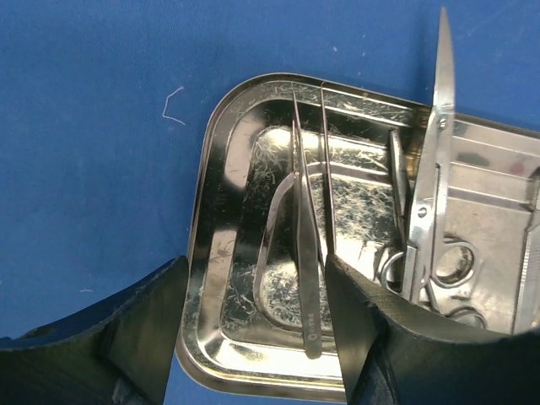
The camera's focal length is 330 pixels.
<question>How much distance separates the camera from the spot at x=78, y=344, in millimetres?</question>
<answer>63mm, roughly.</answer>
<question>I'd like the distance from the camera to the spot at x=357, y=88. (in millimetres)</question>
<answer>148mm, roughly.</answer>
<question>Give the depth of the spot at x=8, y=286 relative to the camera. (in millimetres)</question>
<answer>Close to 160mm.</answer>
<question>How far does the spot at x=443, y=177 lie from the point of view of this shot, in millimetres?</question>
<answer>About 161mm from the camera.</answer>
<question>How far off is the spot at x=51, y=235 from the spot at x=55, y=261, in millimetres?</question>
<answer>Close to 13mm.</answer>
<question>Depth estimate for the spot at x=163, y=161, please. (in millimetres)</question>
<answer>About 152mm from the camera.</answer>
